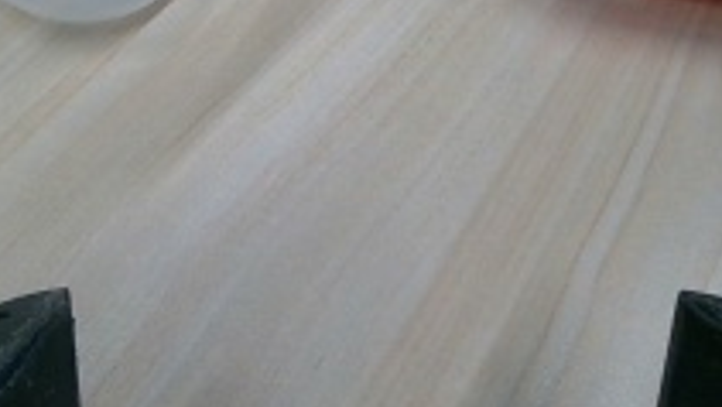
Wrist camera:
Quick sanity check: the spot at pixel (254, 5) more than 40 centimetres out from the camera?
No
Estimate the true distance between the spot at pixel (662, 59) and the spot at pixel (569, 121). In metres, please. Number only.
0.031
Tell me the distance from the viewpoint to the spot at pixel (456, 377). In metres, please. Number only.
0.131
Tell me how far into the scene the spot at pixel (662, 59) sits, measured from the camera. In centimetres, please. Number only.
18.0
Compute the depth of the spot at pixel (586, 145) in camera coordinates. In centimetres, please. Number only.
16.4
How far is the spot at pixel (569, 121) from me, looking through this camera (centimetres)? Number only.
16.6
